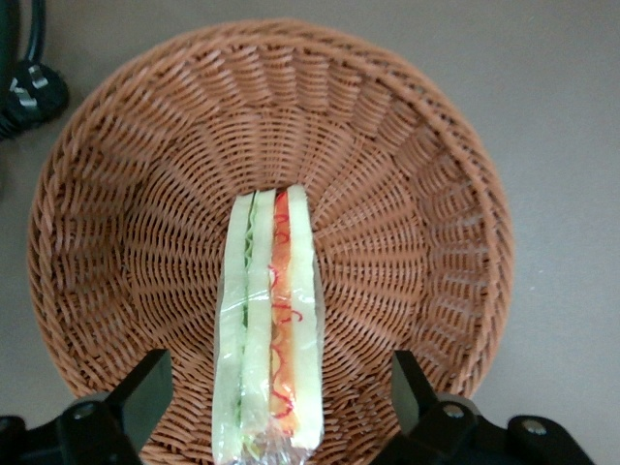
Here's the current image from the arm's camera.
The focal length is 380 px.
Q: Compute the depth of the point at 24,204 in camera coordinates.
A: 10.9 in
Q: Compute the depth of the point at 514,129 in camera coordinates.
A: 10.4 in
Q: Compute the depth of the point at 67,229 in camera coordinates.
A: 9.2 in
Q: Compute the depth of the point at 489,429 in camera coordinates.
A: 4.1 in
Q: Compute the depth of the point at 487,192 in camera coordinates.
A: 8.4 in
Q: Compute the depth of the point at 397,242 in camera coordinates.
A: 10.2 in
